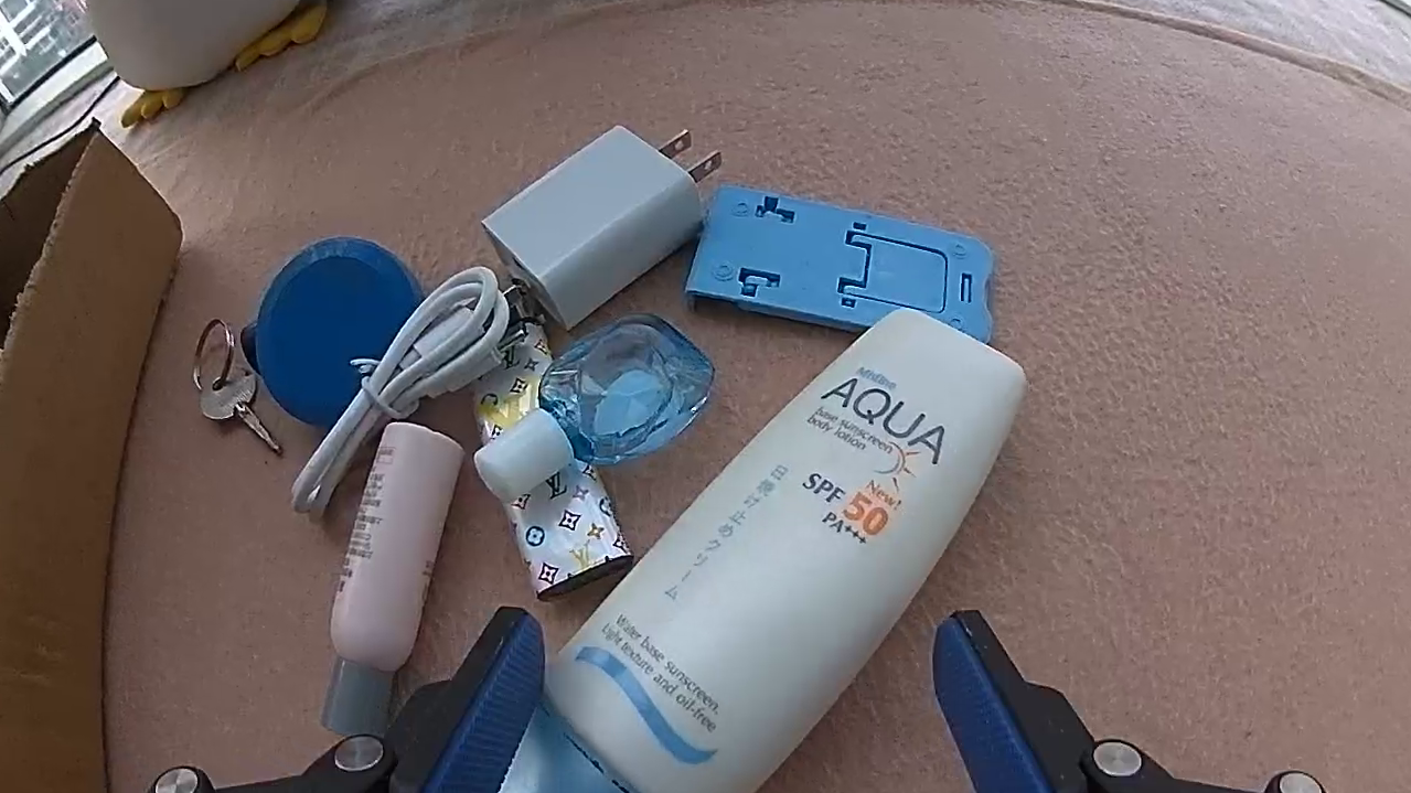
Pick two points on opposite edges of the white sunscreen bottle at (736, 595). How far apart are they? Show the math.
True size ≈ 4.4 cm
Opposite edges: (666, 531), (841, 691)
Size in pixels = √((841 − 666)² + (691 − 531)²) = 237 px
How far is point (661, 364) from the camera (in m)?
0.146
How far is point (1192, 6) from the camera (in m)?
0.245
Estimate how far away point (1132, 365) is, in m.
0.161
